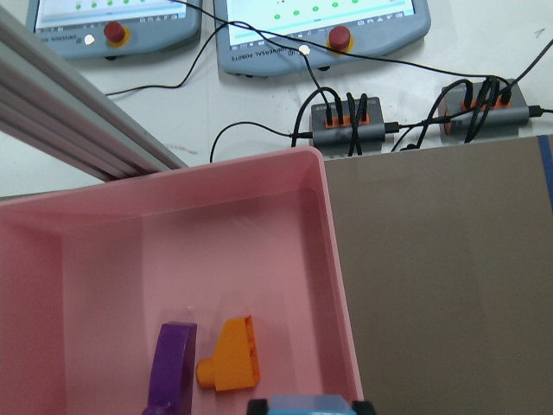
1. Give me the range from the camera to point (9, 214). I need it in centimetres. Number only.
39.2
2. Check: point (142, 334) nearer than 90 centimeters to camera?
yes
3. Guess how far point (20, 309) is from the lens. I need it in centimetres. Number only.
39.5
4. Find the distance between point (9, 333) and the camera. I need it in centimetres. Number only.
37.7
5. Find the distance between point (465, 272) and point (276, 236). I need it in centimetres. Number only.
19.2
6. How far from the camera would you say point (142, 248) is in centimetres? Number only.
44.9
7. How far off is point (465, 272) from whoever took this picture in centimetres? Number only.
39.5
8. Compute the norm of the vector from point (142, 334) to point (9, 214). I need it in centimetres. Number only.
17.9
